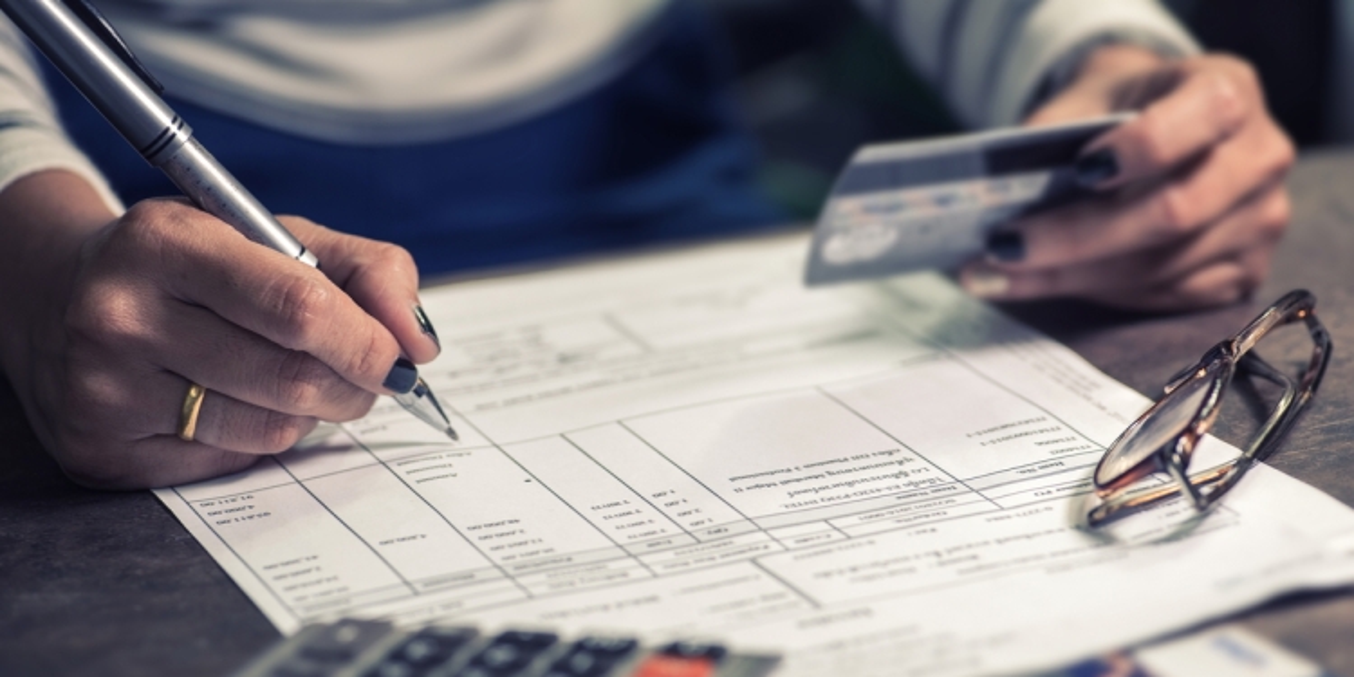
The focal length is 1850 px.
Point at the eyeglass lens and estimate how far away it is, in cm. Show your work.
Pixel: (1156, 428)
Opposite edges: (1096, 481), (1219, 372)
Span in pixels = sqrt((1219 - 1096)**2 + (481 - 372)**2) = 164 px
Physical span ~ 3.7 cm
Distance = focal length * physical span / span in pixels = 1850 * 3.7 / 164 = 41.7 cm
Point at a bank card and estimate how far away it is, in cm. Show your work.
Pixel: (943, 197)
Opposite edges: (809, 251), (1131, 118)
Span in pixels = sqrt((1131 - 809)**2 + (251 - 118)**2) = 348 px
Physical span ~ 9.2 cm
Distance = focal length * physical span / span in pixels = 1850 * 9.2 / 348 = 48.9 cm
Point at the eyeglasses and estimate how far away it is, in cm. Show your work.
Pixel: (1199, 416)
Opposite edges: (1089, 524), (1316, 320)
Span in pixels = sqrt((1316 - 1089)**2 + (524 - 320)**2) = 305 px
Physical span ~ 6.9 cm
Distance = focal length * physical span / span in pixels = 1850 * 6.9 / 305 = 41.9 cm
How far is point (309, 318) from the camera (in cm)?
40.1
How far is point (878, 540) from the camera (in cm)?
39.2
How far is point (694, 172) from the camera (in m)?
0.657
